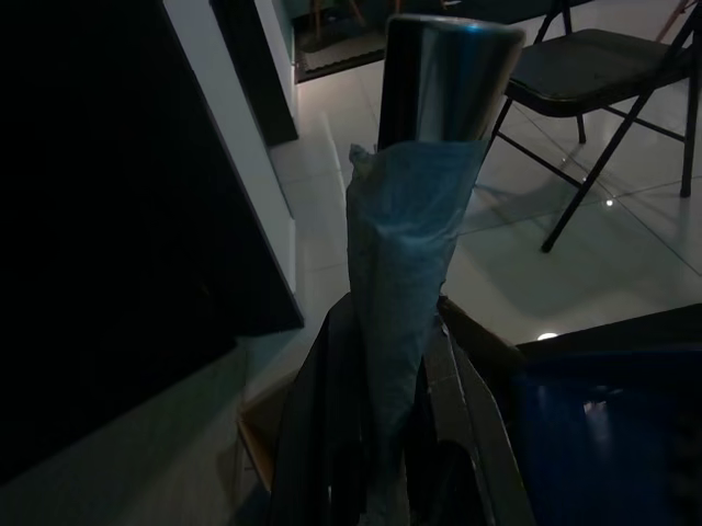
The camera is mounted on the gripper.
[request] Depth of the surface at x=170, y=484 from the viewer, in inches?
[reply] 35.4
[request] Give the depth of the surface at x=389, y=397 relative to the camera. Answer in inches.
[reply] 2.8
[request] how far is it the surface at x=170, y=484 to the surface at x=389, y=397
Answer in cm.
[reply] 100.7
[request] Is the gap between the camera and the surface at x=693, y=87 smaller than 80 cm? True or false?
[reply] false
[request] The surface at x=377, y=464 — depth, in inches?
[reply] 3.2
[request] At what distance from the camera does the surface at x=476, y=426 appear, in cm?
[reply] 6.5
